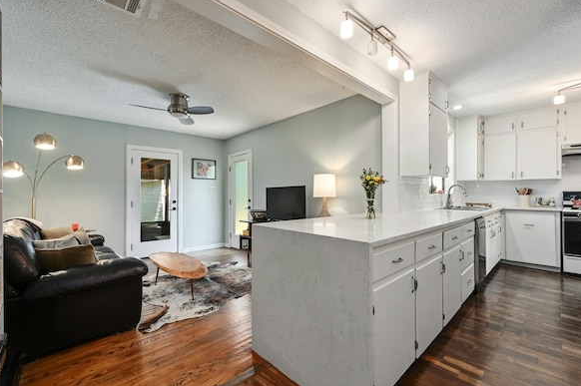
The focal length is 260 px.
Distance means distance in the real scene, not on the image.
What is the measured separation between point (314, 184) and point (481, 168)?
9.99ft

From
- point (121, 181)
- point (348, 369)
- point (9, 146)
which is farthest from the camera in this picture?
point (121, 181)

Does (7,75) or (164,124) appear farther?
(164,124)

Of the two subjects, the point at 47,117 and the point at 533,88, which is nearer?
the point at 533,88

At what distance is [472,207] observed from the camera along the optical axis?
14.1 ft

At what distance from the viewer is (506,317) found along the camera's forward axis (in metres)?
2.46

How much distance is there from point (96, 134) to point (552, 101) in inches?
287

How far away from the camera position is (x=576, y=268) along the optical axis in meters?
3.60

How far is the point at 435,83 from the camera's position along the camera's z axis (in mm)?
3147

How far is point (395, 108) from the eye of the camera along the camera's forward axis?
322 cm

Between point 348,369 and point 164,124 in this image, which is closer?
point 348,369

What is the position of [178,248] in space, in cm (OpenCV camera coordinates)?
(-236, 117, 557)

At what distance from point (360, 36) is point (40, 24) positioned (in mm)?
2627

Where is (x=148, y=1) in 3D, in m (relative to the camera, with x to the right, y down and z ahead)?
(-1.01, -1.36, 1.88)

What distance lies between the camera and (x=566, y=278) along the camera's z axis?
3.51 metres

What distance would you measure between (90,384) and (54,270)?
0.92 meters

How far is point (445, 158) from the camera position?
137 inches

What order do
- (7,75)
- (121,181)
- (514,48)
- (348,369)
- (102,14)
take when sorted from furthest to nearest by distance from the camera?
(121,181) > (7,75) > (514,48) > (102,14) > (348,369)

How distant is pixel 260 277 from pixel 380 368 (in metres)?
0.94

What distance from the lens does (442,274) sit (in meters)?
2.07

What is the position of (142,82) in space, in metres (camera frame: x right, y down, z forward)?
(-1.78, -1.33, 3.18)

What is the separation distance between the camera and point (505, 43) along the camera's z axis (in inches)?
95.4

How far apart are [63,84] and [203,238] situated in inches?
146
